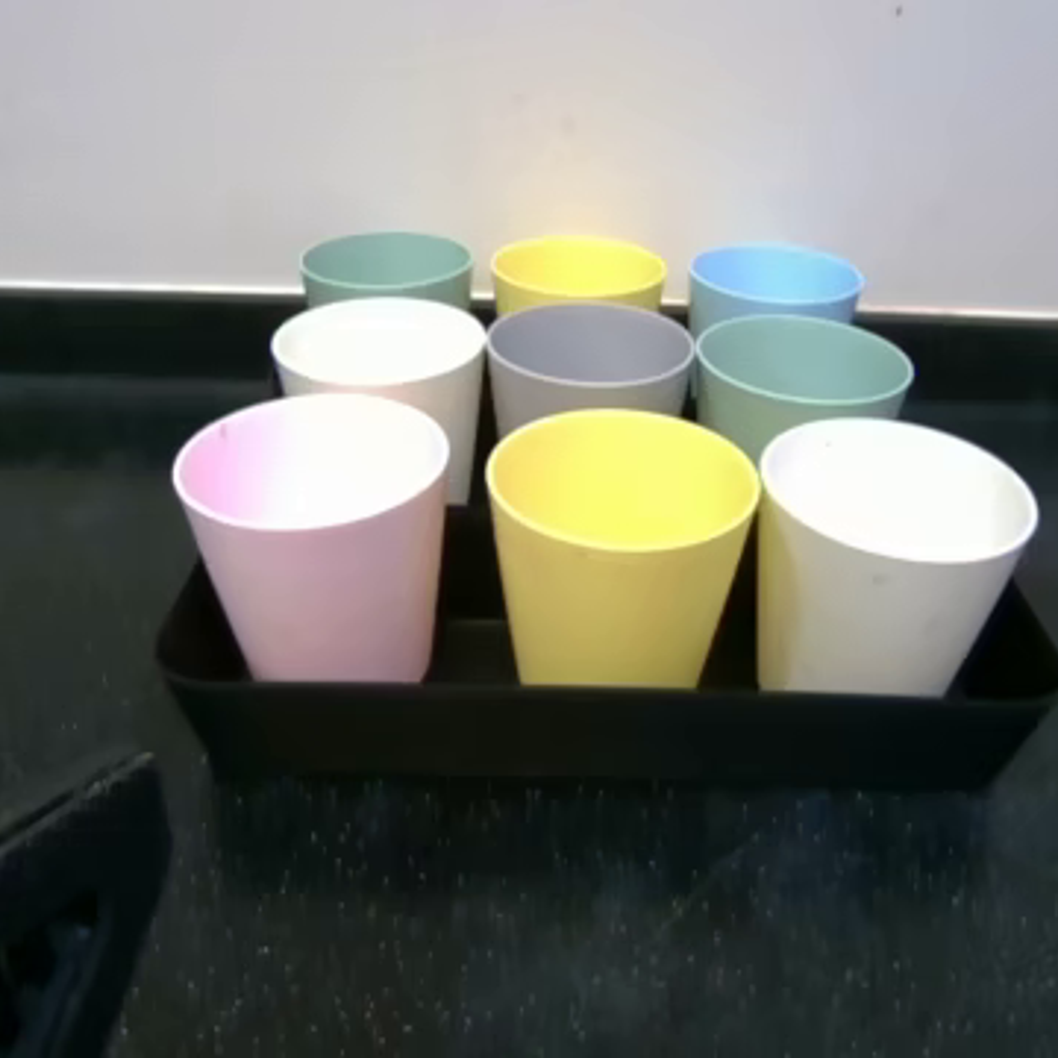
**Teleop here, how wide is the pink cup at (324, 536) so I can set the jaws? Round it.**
7 cm

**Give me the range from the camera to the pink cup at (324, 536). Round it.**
24 cm

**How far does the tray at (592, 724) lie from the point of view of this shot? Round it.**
26 cm

